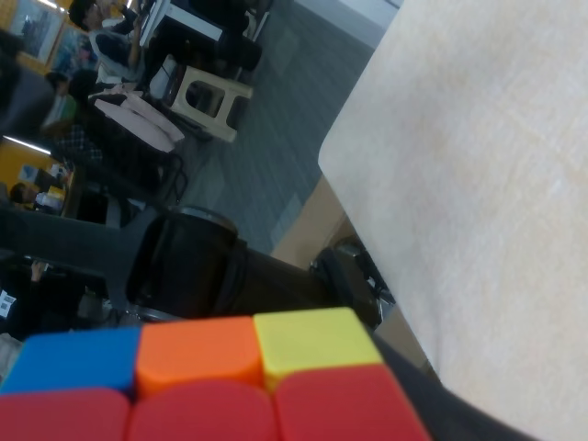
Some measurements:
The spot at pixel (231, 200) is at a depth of 275cm.
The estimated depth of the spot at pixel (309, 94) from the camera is 229cm.
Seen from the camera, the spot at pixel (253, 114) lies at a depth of 287cm.
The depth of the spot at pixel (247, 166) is 272cm.
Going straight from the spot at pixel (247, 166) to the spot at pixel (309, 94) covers 57cm.
